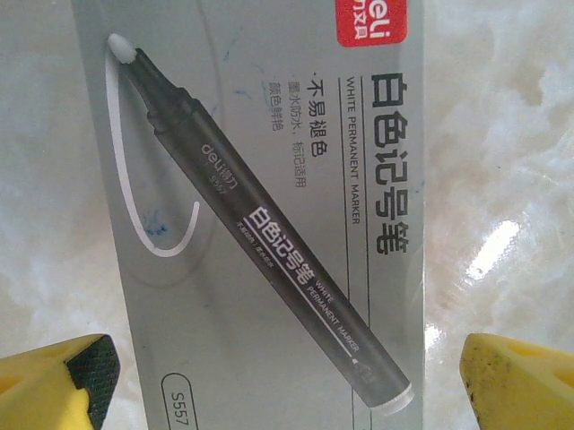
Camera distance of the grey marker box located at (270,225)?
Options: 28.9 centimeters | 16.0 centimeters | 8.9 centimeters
8.9 centimeters
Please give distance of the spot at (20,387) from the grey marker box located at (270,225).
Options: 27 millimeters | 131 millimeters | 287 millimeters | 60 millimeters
60 millimeters
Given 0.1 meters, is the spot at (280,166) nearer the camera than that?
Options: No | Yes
Yes
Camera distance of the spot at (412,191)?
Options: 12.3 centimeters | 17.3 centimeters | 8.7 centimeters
8.7 centimeters
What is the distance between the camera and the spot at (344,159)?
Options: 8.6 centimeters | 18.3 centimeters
8.6 centimeters
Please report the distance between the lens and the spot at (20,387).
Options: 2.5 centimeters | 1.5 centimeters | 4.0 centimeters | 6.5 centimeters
6.5 centimeters
